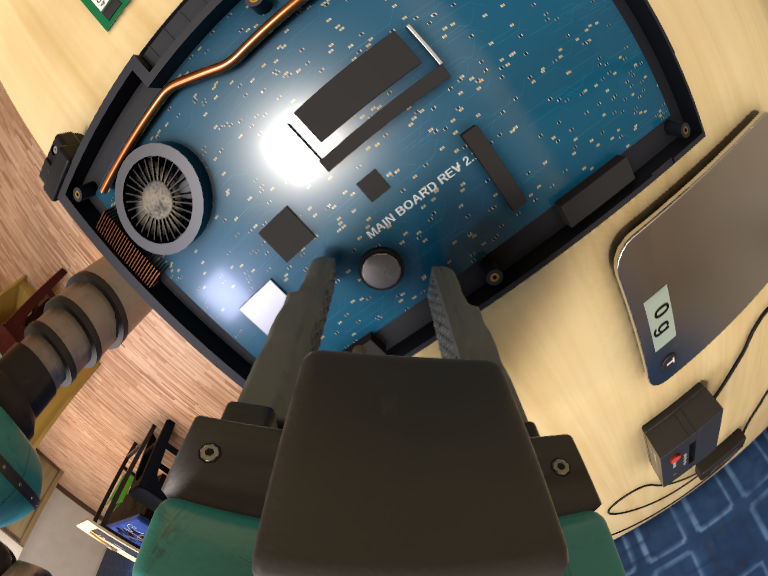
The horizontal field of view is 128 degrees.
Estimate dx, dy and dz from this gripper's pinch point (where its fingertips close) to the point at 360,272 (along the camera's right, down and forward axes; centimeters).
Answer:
(-1.1, -0.3, 0.9)

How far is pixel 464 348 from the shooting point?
0.11m

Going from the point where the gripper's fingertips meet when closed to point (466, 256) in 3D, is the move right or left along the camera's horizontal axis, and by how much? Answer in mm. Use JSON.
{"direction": "right", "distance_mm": 44}

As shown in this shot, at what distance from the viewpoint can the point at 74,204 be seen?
145mm

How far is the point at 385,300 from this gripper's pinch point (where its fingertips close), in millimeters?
24

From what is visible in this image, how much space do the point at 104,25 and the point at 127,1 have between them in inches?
0.87

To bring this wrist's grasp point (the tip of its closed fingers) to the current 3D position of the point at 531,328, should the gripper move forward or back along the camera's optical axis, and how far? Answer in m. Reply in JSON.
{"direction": "forward", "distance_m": 0.051}

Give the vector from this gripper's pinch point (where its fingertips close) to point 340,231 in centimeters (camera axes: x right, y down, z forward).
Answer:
(-2.1, -2.3, 0.2)

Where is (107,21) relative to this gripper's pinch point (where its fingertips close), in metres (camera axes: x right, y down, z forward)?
(-0.171, -0.161, -0.053)

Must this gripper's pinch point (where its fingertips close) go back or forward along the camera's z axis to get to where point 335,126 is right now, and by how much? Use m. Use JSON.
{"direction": "back", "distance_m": 0.025}

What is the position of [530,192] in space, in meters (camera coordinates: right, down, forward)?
(0.075, -0.049, 0.160)

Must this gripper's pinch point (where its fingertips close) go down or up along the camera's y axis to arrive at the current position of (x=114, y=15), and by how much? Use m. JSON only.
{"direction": "up", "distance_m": 0.162}

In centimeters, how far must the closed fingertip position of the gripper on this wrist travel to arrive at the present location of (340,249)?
2.7

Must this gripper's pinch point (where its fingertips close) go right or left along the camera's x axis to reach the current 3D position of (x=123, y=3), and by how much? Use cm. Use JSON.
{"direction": "left", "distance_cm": 15.8}

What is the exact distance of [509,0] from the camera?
11.5cm

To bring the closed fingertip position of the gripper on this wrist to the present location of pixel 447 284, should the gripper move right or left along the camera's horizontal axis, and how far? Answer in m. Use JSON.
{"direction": "right", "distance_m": 0.028}

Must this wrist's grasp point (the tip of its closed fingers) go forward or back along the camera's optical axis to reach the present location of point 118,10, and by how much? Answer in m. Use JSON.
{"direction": "back", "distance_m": 0.055}

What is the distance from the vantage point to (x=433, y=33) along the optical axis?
0.412 feet
